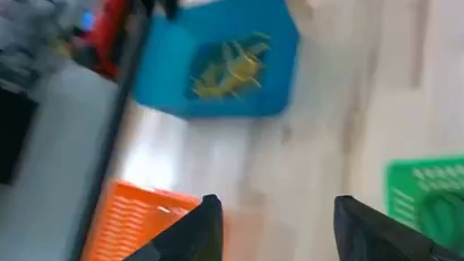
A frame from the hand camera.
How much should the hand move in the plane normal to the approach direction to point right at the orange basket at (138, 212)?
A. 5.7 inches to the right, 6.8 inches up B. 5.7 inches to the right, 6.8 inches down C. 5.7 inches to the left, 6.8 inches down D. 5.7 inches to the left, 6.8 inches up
C
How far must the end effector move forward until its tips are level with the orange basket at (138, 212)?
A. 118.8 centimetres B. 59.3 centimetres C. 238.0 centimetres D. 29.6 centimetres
D
